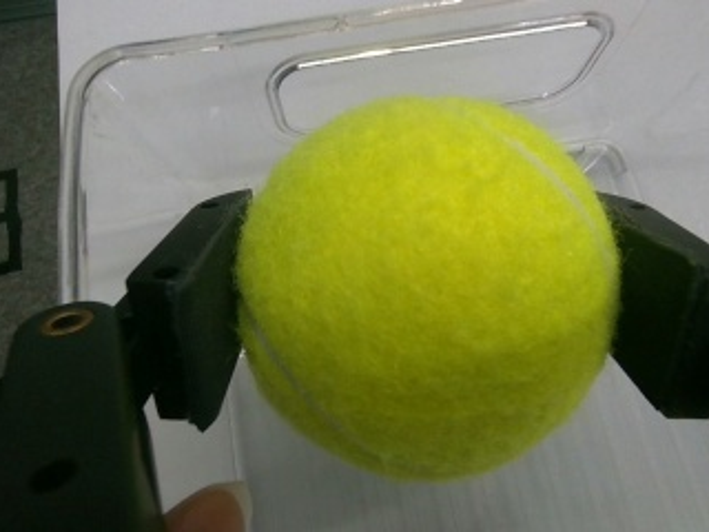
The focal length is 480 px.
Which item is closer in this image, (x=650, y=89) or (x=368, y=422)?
(x=368, y=422)

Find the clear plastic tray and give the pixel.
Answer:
(448, 52)

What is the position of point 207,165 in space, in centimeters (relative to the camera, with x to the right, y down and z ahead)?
(-5.3, -3.7, 17.8)

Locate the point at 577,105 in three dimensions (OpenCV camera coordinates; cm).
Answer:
(8.5, -6.1, 17.7)

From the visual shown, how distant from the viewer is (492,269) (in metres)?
0.073

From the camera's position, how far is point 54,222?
916 mm

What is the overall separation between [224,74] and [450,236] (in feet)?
0.229

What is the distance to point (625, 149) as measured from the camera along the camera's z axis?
0.171 meters

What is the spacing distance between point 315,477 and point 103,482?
10.3 cm

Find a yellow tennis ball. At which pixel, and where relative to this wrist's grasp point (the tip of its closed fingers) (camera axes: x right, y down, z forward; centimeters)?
(426, 287), offset (-0.1, 0.8, -3.4)

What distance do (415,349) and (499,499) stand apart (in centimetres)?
9.1

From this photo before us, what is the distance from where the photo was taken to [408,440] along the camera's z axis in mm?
81

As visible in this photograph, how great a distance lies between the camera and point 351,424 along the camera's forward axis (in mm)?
81

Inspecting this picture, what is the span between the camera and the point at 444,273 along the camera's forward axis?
0.241ft

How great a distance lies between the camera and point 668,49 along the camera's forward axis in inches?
7.22

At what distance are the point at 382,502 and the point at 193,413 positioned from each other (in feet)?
0.264

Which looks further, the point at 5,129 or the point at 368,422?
the point at 5,129

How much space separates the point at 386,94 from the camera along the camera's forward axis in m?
0.182

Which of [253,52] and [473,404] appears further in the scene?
[253,52]
